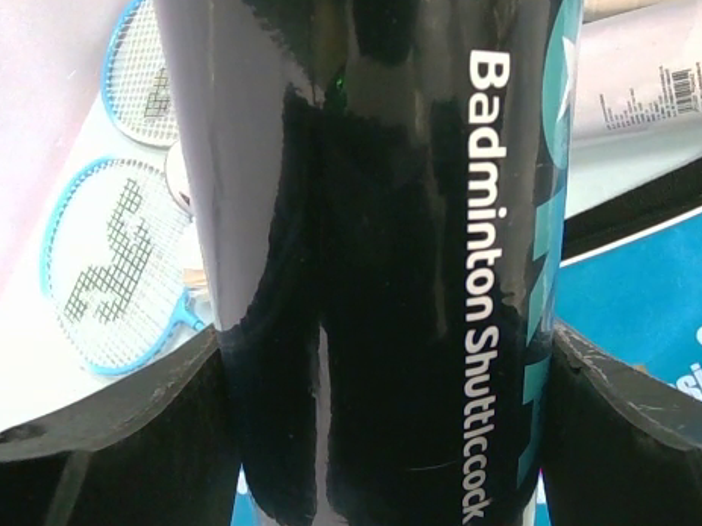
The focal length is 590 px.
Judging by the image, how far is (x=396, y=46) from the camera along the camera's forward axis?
69 mm

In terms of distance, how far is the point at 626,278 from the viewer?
307 millimetres

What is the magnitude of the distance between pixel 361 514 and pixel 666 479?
5.4 centimetres

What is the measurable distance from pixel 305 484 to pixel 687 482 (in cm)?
6.4

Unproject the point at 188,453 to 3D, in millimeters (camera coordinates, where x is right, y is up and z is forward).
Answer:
(-25, -30, 95)

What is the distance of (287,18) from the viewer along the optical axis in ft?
0.230

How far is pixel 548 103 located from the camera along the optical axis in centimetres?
8.0

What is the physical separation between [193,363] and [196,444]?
0.015 meters

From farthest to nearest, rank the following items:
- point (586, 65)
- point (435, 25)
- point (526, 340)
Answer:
1. point (586, 65)
2. point (526, 340)
3. point (435, 25)

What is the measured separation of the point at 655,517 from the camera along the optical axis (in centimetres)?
6.9

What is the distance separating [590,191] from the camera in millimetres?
339

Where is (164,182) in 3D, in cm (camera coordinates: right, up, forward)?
(-16.8, 7.3, 54.9)

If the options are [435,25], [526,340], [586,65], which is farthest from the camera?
[586,65]

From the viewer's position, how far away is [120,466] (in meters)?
0.073

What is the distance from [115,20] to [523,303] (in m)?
0.665

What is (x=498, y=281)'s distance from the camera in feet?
0.284

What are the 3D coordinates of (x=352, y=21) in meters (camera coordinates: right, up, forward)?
(0.000, 0.028, 0.068)

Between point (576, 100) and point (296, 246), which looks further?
point (576, 100)

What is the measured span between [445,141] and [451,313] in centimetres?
2.6

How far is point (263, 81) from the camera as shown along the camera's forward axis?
0.247ft

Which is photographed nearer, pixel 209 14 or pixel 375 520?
pixel 209 14

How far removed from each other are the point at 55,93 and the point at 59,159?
73 millimetres

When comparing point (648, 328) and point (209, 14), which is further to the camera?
point (648, 328)
